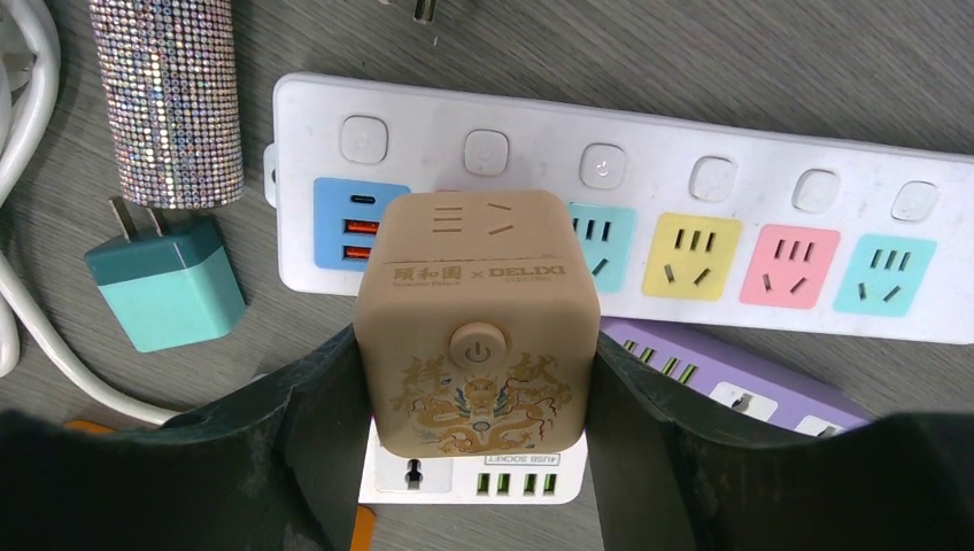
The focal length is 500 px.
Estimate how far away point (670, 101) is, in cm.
19.9
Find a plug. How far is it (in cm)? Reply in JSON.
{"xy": [160, 270], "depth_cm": 18.3}
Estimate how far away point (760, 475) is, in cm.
4.8
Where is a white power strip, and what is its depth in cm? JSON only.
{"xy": [768, 230], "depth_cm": 19.0}
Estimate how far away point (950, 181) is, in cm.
18.8
